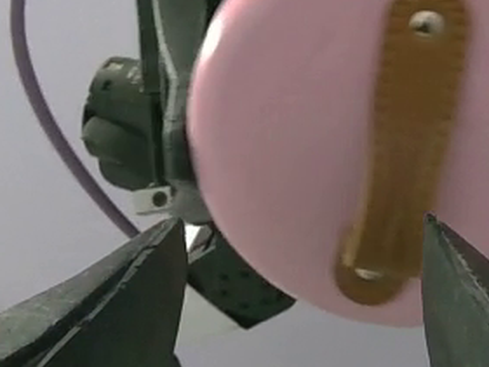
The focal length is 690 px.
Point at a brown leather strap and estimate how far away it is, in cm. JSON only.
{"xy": [428, 20], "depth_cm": 14.7}
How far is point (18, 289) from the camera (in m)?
0.844
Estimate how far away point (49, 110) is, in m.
0.705
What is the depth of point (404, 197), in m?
0.159
